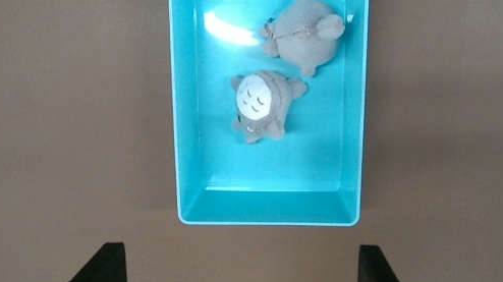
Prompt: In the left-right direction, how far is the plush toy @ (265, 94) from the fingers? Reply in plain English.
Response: 0.3 in right to line up with the plush toy @ (265, 94).

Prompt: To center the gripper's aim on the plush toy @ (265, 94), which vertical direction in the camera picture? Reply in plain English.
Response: Up, toward the plush toy @ (265, 94).

